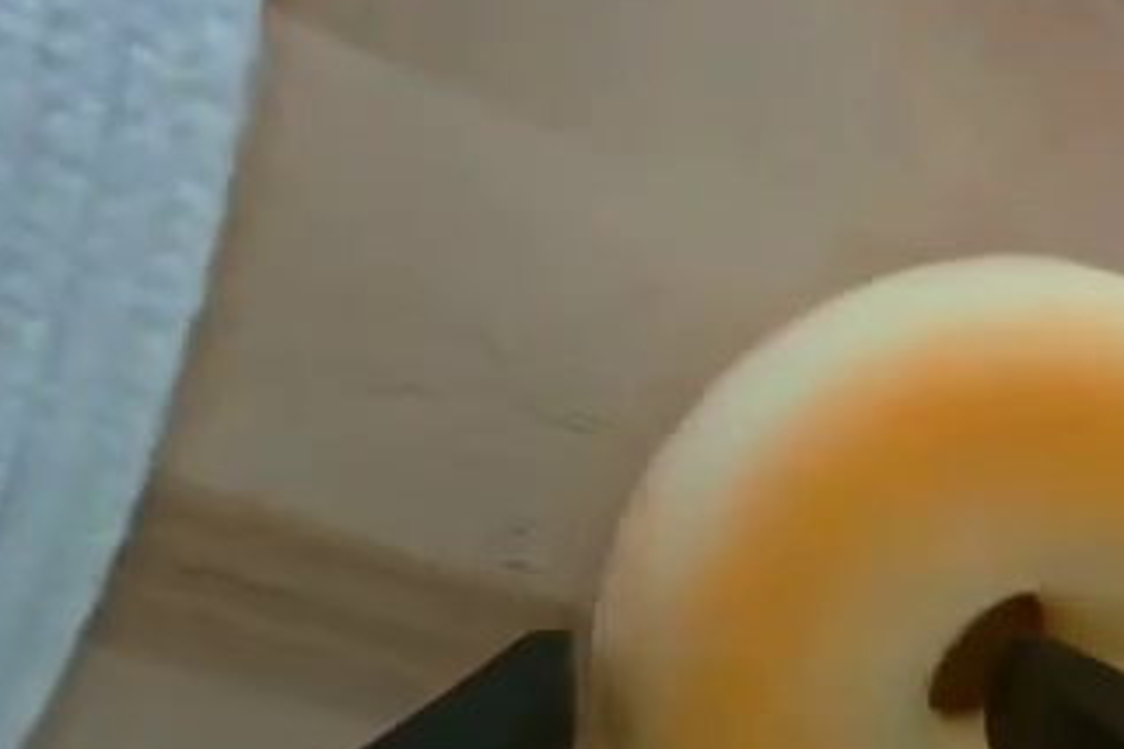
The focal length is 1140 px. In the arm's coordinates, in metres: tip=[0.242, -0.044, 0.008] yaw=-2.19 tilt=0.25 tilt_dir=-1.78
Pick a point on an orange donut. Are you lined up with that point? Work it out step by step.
Orange donut: pixel (985, 631)
Where the gripper would land: (808, 694)
Gap right in the picture ≈ 0.018 m
Gap up in the picture ≈ 0.006 m
Picture right, in the arm's axes = (cos(yaw), sin(yaw)) = (cos(-2.19), sin(-2.19)) = (-0.580, -0.814)
Picture up, in the arm's axes = (-sin(yaw), cos(yaw)) = (0.814, -0.580)
Move = gap right × picture right + gap up × picture up = 0.018 × (-0.580, -0.814) + 0.006 × (0.814, -0.580) = (-0.006, -0.018) m
Target = tip + move = (0.242, -0.044) + (-0.006, -0.018) = (0.236, -0.062) m
Length of the move = √((-0.006)² + (-0.018)²) = 0.019 m
Lined up (within 0.02 m)? 0.019 < 0.02, so yes
